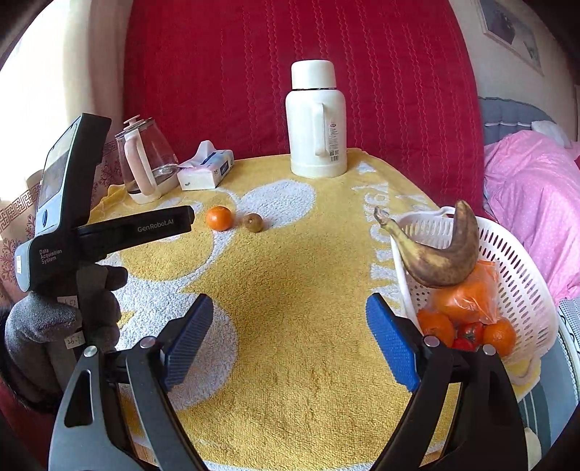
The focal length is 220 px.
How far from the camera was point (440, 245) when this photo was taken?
19.6 centimetres

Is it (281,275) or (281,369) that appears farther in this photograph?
(281,275)

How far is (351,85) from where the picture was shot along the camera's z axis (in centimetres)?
70.2

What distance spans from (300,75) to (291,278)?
36.5 cm

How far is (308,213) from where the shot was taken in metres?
0.335

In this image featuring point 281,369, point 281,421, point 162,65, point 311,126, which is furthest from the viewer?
point 162,65

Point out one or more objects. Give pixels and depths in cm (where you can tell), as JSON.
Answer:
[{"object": "white basket", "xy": [522, 275]}, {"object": "dark banana", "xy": [439, 261], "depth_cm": 13.2}]

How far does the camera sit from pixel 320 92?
34.3 cm

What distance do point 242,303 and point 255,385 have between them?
89 mm

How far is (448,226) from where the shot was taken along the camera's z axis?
0.188m

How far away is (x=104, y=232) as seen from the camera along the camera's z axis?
9.9 centimetres

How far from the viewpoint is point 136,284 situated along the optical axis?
24.7cm

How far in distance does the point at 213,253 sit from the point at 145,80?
3.384ft

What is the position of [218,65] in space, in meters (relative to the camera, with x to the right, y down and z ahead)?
(-0.281, -0.708, 0.679)

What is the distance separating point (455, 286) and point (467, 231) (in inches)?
1.99

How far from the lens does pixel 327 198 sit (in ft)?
1.186

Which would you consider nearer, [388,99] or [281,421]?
[281,421]

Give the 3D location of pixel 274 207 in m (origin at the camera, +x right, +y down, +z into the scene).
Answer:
(-0.020, -0.049, 0.355)
